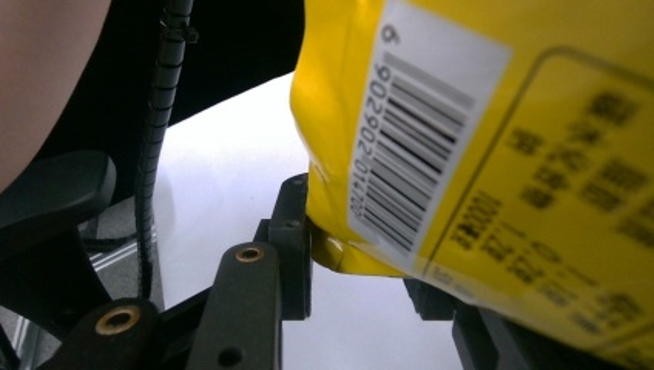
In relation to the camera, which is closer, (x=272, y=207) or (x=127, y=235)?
(x=272, y=207)

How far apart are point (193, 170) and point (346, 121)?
12.14 inches

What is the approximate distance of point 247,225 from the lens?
0.28 meters

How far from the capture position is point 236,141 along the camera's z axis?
0.36 m

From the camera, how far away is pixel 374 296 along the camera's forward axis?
21.3 cm

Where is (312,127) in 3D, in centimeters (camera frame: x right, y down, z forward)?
(-0.3, -1.4, 8.3)

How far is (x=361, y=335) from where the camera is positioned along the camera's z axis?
19.9cm

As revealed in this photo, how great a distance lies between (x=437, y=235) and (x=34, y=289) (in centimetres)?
37.4

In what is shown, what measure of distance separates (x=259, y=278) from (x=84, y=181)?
278 millimetres

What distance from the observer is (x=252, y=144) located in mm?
353

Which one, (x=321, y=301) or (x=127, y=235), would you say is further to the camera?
(x=127, y=235)

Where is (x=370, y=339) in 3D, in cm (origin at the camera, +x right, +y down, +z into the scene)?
(2.6, 9.1, 19.6)

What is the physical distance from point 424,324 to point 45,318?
35.4cm

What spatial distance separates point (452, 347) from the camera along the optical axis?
182 millimetres

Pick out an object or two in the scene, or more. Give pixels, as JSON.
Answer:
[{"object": "barcode", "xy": [409, 131]}]

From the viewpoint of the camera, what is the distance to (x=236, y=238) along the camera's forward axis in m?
0.27

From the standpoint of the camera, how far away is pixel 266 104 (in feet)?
1.31
